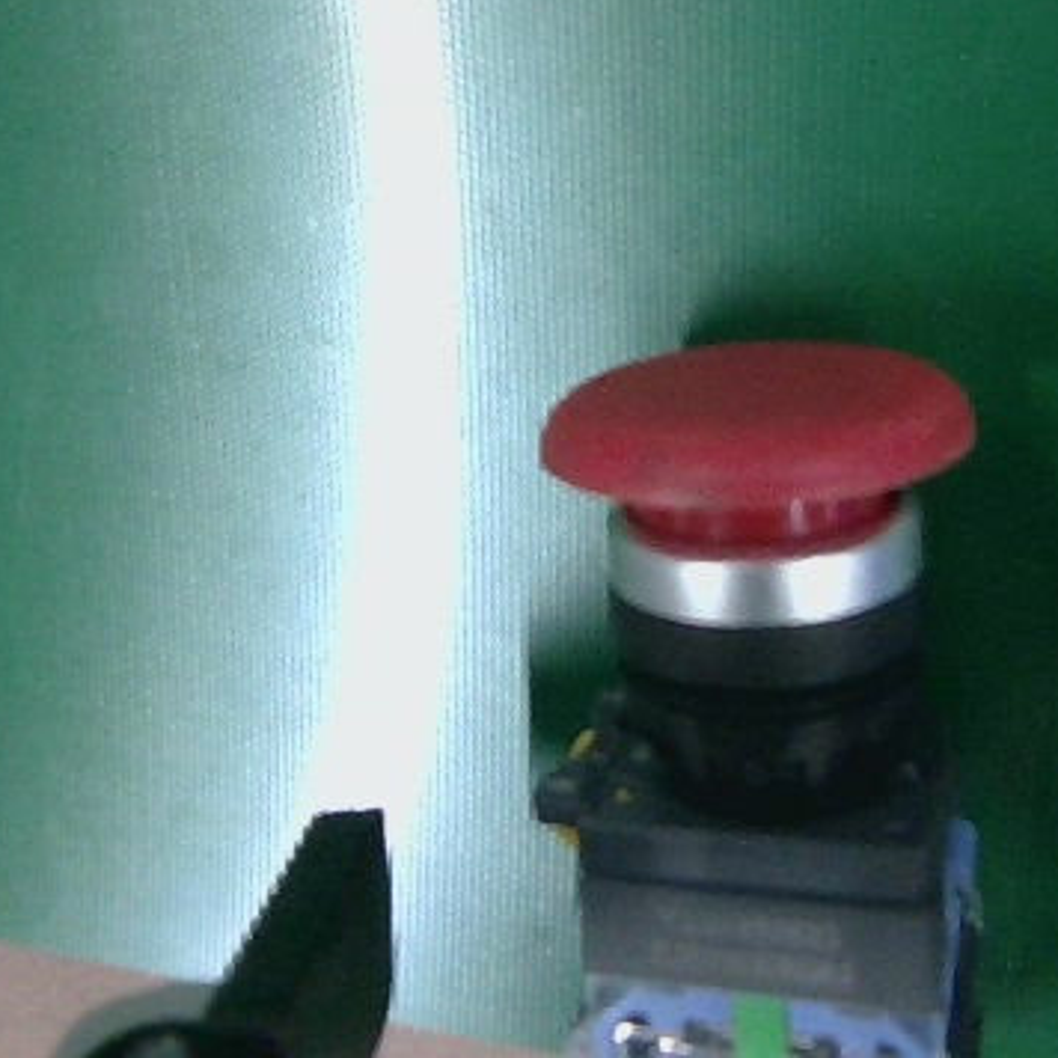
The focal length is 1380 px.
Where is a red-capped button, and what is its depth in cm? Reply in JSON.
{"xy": [765, 447], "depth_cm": 11.7}
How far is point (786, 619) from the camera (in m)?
0.121
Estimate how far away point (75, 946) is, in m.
0.180
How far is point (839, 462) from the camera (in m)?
0.117
